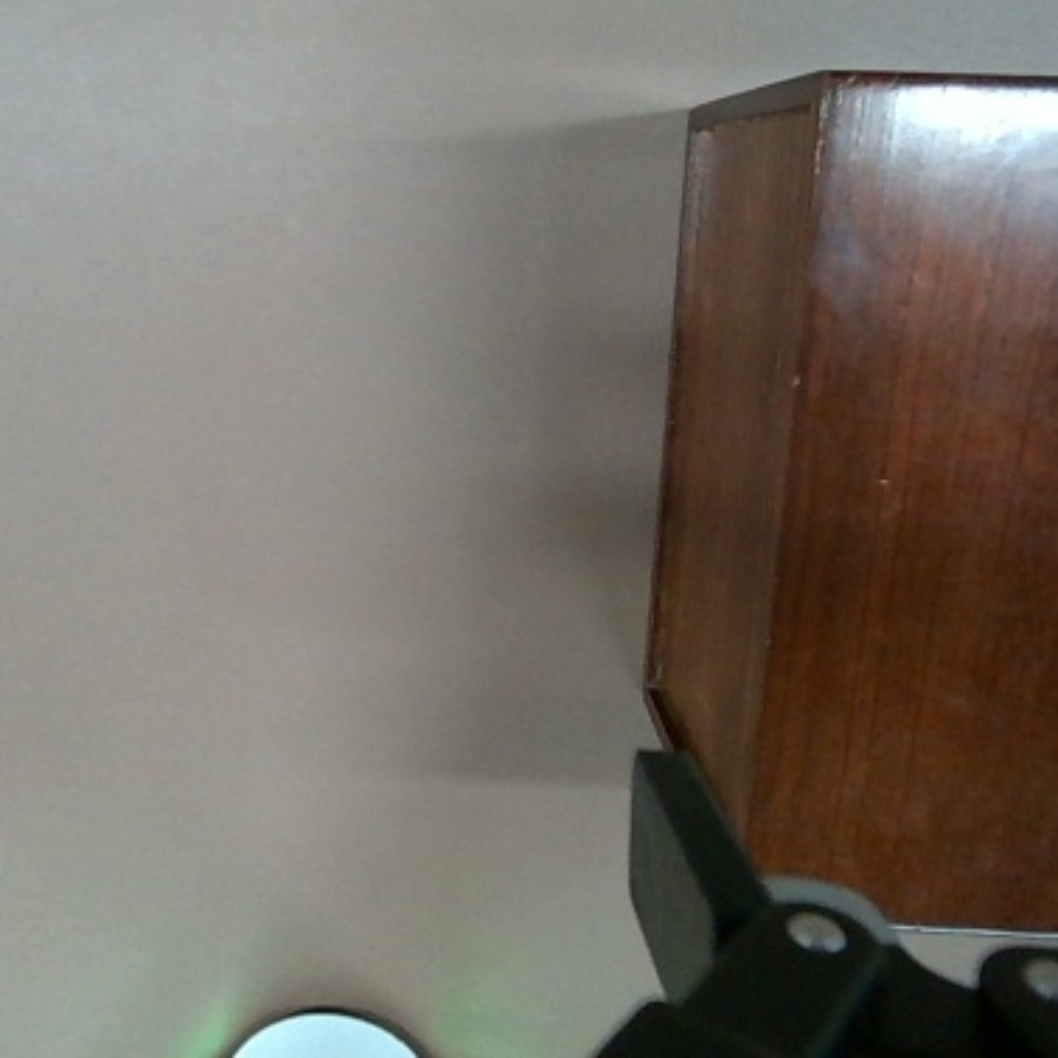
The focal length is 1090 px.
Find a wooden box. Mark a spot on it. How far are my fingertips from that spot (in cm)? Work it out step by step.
Where the fingertips would meet: at (311, 808), depth ≈ 16.4 cm
Wooden box: at (961, 601), depth ≈ 42.1 cm
Ahead = object depth - fingertip depth = 42.1 - 16.4 = 25.7 cm
Right of the fingertips ≈ 23.7 cm
Down from the fingertips ≈ 1.8 cm
Distance = sqrt(ahead^2 + right^2 + down^2) = sqrt(25.7^2 + 23.7^2 + 1.8^2) = 35.0 cm
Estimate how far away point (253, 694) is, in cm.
67.3
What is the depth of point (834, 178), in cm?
39.5
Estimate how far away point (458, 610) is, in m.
0.657
